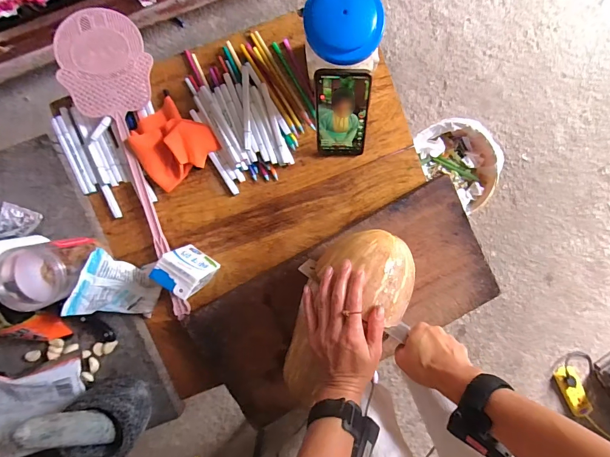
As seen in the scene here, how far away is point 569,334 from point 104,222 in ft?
4.70

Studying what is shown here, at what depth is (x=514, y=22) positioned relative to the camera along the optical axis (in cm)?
110.8

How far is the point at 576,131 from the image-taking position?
1131 millimetres

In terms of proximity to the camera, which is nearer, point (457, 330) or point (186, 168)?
point (186, 168)

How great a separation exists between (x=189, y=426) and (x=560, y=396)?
4.373 feet

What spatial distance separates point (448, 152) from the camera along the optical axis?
935 millimetres

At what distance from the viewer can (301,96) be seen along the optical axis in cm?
61.8

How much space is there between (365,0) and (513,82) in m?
0.95

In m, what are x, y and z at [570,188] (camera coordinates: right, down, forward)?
(0.922, -0.140, 1.159)

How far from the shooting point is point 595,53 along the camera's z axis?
109.2cm

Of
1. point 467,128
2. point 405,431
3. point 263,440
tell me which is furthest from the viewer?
point 405,431

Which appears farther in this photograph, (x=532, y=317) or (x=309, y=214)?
(x=532, y=317)

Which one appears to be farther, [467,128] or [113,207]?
[467,128]

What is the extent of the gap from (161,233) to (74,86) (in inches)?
10.20

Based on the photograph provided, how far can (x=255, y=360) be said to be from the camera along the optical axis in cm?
64.4

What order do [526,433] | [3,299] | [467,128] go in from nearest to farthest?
[526,433] < [3,299] < [467,128]

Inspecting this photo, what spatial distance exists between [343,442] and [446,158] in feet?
2.51

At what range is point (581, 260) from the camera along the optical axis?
46.07 inches

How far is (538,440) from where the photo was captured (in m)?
0.30

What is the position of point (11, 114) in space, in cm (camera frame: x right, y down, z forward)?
(-89.5, -35.1, 122.4)

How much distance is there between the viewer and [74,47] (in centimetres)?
61.0

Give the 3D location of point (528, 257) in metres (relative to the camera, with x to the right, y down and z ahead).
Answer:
(0.777, 0.102, 1.172)

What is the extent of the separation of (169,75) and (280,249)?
0.35 meters
